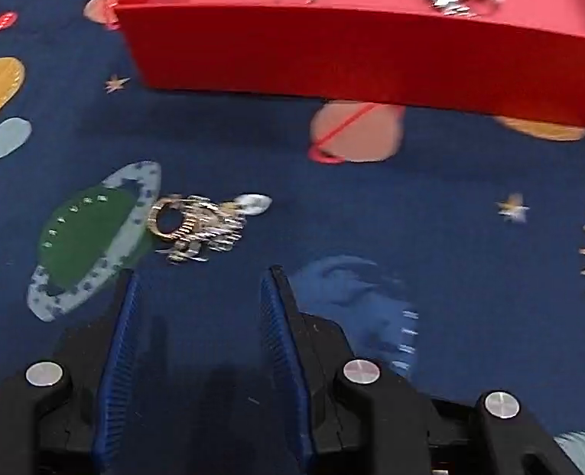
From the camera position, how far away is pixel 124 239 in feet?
0.562

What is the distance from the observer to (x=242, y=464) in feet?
0.448

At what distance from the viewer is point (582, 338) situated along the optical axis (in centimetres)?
14.4

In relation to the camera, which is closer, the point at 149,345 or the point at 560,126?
the point at 149,345

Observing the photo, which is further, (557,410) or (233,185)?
(233,185)

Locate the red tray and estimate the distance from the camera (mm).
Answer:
(413, 67), 166 mm

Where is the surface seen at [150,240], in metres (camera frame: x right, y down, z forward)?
(-0.052, 0.002, 0.170)

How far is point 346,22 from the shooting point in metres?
0.151

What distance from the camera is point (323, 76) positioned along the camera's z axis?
179mm

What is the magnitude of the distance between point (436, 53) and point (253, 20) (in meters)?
0.067

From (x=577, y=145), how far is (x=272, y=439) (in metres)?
0.163

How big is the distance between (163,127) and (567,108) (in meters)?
0.173

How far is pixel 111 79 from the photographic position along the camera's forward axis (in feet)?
0.683

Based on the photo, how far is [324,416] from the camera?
2.94 inches

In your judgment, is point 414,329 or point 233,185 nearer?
point 414,329

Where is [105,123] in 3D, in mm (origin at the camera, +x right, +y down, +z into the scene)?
(-84, -51, 196)

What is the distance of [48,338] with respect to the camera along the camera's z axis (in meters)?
0.155

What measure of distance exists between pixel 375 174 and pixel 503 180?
0.052 m
